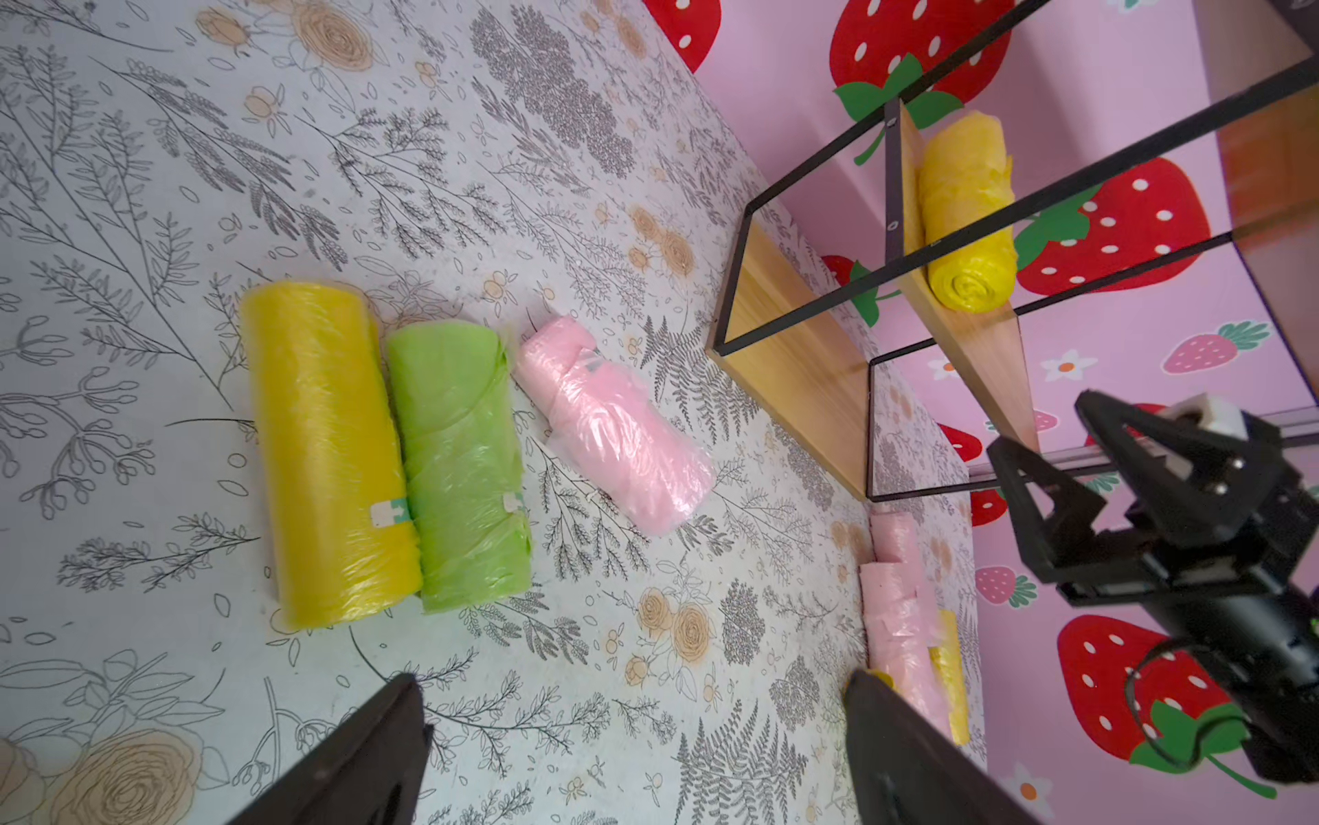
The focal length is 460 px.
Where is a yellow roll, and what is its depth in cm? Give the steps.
Pixel: (345, 534)
Edges: (308, 283), (355, 618)
Size in pixels = √((355 - 308)² + (618 - 283)²) = 338 px
Physical size ≈ 13.4 cm
Distance from the camera = focal length × physical size / size in pixels = 460 × 13.4 / 338 = 18.2 cm
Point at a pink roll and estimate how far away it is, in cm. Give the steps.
Pixel: (639, 459)
Edges: (525, 346), (696, 507)
Size in pixels = √((696 - 525)² + (507 - 346)²) = 235 px
Physical size ≈ 14.8 cm
Distance from the camera = focal length × physical size / size in pixels = 460 × 14.8 / 235 = 29.0 cm
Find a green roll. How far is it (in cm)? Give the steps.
Pixel: (446, 356)
Edges: (443, 321), (479, 604)
Size in pixels = √((479 - 443)² + (604 - 321)²) = 285 px
Physical size ≈ 13.3 cm
Distance from the camera = focal length × physical size / size in pixels = 460 × 13.3 / 285 = 21.5 cm
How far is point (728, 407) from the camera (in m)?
0.44
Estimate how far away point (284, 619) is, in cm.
20.3
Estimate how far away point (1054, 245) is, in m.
0.58
